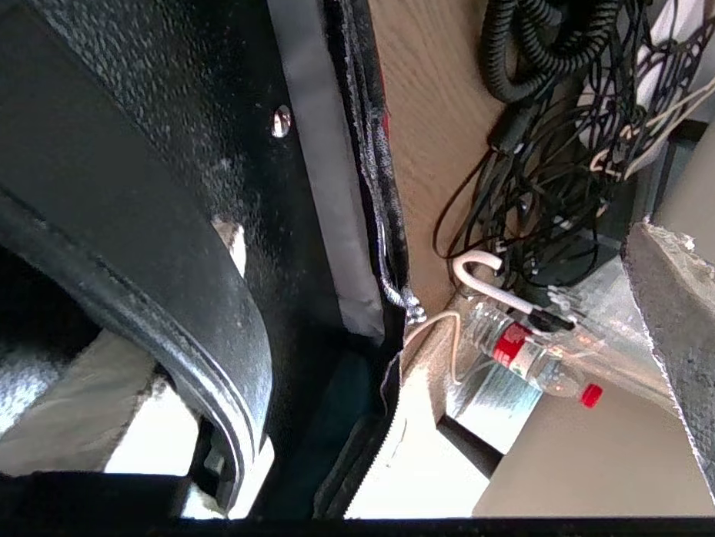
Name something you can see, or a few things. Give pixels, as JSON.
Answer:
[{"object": "red cap", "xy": [591, 397]}]

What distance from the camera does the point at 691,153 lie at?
75.5 centimetres

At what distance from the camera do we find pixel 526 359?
0.642 meters

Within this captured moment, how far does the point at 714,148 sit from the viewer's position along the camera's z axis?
729 mm

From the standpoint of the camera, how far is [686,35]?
1.995ft
